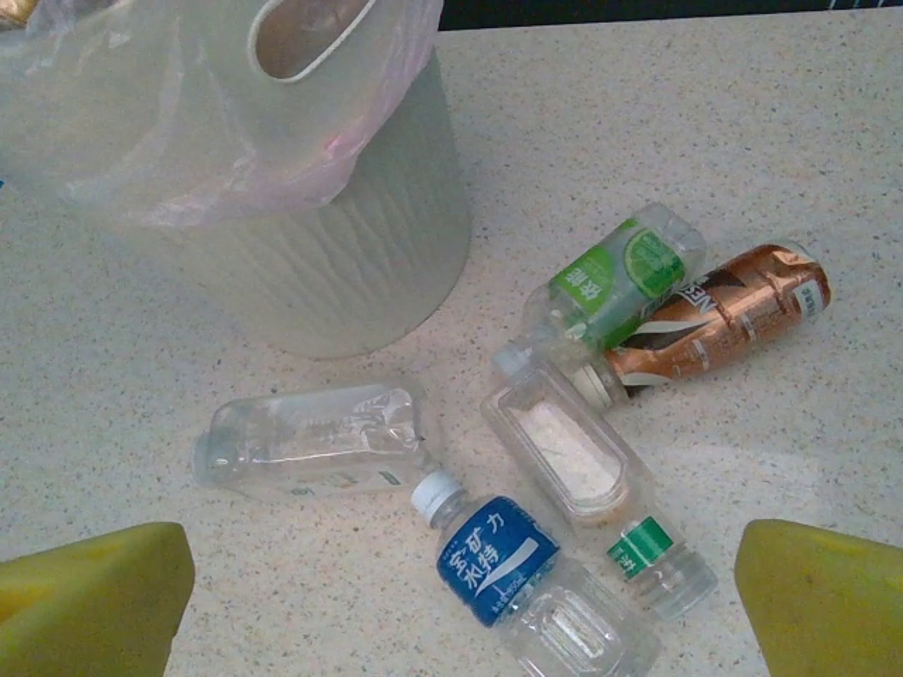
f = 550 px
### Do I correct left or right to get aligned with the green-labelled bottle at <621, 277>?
Right

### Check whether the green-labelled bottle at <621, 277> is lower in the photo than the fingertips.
No

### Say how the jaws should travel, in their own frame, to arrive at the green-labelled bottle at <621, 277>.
Right by 4.2 in, down by 1.9 in and forward by 10.9 in

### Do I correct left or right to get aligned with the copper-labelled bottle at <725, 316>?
Right

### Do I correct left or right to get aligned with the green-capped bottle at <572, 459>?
Right

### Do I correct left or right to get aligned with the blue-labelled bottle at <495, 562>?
Right

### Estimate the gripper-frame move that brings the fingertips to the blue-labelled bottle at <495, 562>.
Right by 0.8 in, down by 6.6 in and forward by 5.8 in

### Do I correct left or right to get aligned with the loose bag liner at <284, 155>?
Left

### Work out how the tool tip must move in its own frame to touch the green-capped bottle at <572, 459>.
Right by 2.6 in, down by 5.1 in and forward by 7.5 in

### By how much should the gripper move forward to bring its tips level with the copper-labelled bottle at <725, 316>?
9.5 in

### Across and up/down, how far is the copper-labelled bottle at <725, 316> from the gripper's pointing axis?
Right by 6.4 in and down by 2.4 in

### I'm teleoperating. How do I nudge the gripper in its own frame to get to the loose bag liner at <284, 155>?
Left by 2.9 in, up by 1.6 in and forward by 6.8 in

